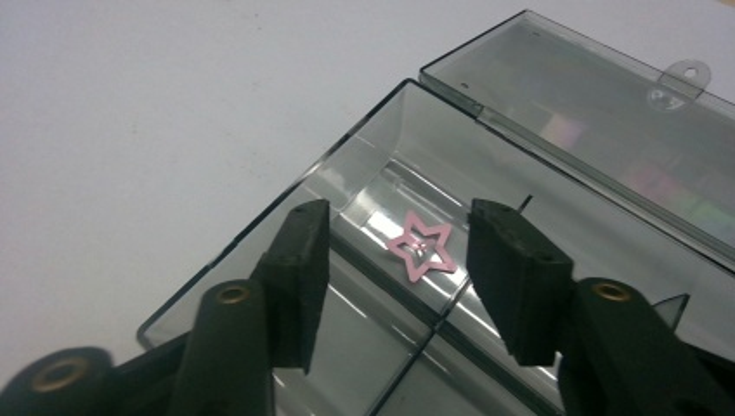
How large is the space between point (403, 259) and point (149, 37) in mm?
201

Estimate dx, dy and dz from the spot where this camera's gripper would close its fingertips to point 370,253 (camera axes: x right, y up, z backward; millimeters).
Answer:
(-7, -10, -41)

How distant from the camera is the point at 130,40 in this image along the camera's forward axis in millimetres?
221

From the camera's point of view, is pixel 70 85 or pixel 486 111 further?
pixel 70 85

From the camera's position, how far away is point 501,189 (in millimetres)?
172

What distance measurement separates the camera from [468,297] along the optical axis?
0.147 meters

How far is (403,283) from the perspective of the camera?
14.9 centimetres

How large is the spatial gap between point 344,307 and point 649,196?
0.150m

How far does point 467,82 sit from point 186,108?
5.63 inches

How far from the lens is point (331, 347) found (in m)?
0.140

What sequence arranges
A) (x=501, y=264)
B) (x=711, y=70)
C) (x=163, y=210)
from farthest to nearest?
(x=711, y=70), (x=163, y=210), (x=501, y=264)

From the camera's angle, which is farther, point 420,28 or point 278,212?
point 420,28

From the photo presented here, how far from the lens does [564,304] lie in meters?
0.073

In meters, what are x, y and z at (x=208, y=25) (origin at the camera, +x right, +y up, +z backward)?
(-0.096, 0.112, -0.228)

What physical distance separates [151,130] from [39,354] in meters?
0.107

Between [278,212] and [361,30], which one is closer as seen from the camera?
[278,212]

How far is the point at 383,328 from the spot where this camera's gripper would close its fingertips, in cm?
4.8

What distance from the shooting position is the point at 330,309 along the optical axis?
14.6 cm

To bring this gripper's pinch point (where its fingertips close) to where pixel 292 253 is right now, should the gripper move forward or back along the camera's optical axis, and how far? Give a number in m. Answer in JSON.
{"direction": "back", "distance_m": 0.035}

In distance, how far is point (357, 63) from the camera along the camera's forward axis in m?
0.214

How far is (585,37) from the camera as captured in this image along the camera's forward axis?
22.3cm

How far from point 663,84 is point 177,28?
28.2 cm

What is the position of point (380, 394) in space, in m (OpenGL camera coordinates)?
(0.005, -0.066, -0.132)

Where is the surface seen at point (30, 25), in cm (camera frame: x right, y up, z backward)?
(-20.3, 11.1, -22.7)

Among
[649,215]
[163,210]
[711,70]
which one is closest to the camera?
[649,215]

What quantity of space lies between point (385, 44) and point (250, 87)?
0.082 metres

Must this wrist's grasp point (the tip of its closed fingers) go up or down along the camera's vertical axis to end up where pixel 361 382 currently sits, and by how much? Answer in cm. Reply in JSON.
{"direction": "down", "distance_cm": 5.4}
